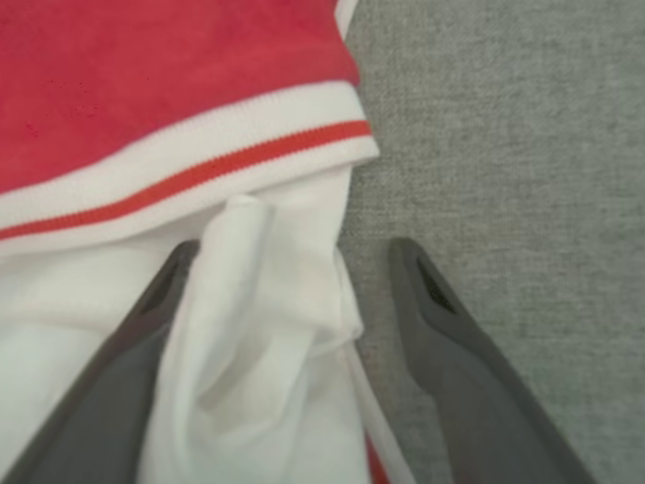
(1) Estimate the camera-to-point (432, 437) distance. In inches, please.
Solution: Approximately 3.6 inches
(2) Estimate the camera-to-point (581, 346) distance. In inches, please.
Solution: Approximately 3.5 inches
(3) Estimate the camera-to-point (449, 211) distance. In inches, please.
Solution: Approximately 3.7 inches
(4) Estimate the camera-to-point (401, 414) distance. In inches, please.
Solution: Approximately 3.6 inches
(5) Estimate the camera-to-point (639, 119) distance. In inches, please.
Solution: Approximately 3.7 inches
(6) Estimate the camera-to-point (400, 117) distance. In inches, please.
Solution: Approximately 3.8 inches
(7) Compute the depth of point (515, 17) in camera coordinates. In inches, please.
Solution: Approximately 3.8 inches
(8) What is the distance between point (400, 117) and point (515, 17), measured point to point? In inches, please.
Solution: Approximately 1.3 inches
